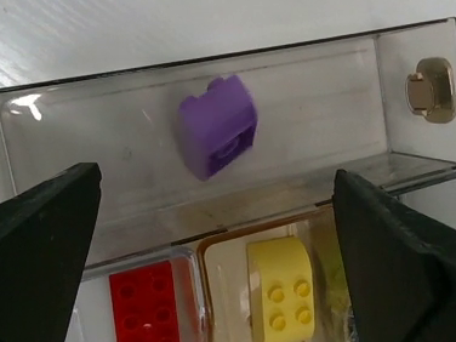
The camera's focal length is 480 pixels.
<question>How much farther forward along the tool axis is the small purple lego than the fingertips?</question>
<answer>~0.050 metres</answer>
<question>Are you pointing at the small purple lego closely enough that the miss is under 0.02 metres?</question>
<answer>nope</answer>
